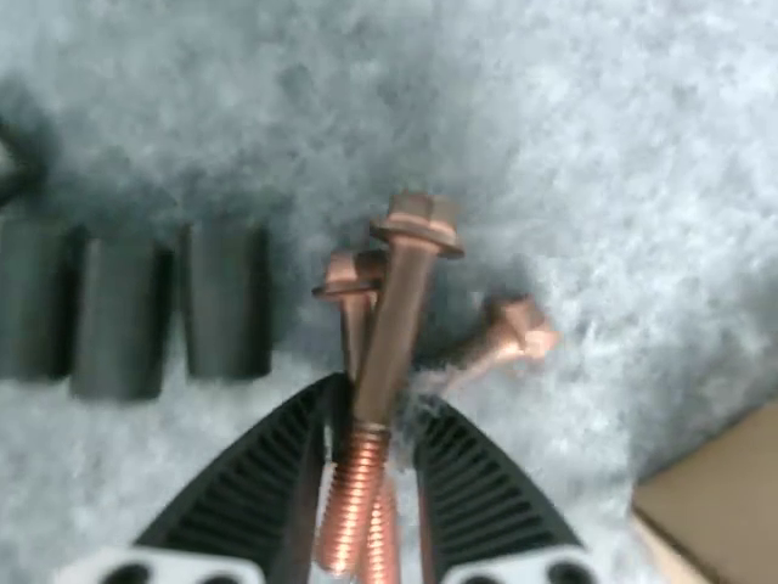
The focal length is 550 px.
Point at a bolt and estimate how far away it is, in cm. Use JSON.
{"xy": [417, 230], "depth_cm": 10.4}
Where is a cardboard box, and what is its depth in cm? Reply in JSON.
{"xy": [709, 510], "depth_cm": 12.5}
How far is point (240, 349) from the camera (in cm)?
11.5
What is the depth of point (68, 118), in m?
0.118
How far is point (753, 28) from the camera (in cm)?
13.5
